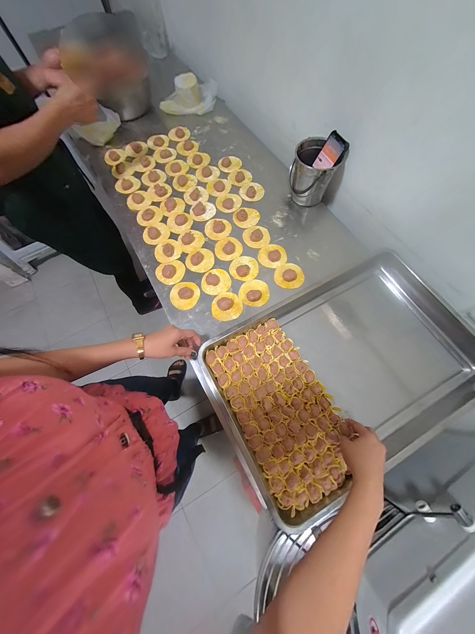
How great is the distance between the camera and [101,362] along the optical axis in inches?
14.95

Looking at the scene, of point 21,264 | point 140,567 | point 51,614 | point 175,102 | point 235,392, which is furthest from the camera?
point 21,264

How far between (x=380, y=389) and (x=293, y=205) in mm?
584

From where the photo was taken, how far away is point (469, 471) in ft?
1.484

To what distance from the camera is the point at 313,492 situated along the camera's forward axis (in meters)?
0.395

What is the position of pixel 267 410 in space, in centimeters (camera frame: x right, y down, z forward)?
(6.5, 20.0, 45.2)

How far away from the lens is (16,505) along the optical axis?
0.140 metres

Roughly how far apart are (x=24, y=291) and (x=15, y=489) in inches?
76.51

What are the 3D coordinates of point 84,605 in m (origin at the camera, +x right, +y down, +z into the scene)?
(-0.097, 0.184, 0.135)

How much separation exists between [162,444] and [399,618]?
43.5 cm

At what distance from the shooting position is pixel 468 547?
0.342 meters

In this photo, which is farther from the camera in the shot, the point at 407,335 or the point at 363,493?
the point at 407,335

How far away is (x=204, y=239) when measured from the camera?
0.640 meters

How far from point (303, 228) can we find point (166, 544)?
1.442 metres

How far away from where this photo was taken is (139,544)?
0.176m

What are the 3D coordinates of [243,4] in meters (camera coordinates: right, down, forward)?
(0.021, -1.095, 0.741)

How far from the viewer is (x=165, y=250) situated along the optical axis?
2.019 ft

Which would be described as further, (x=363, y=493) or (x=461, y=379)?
(x=461, y=379)

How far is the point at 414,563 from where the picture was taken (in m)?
0.368

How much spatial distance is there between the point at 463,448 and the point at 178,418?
3.692ft

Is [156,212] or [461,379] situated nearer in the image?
[461,379]

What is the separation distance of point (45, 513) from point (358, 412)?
1.735 feet

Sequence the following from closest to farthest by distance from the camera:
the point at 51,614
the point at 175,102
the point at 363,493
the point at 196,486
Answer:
the point at 51,614, the point at 363,493, the point at 175,102, the point at 196,486
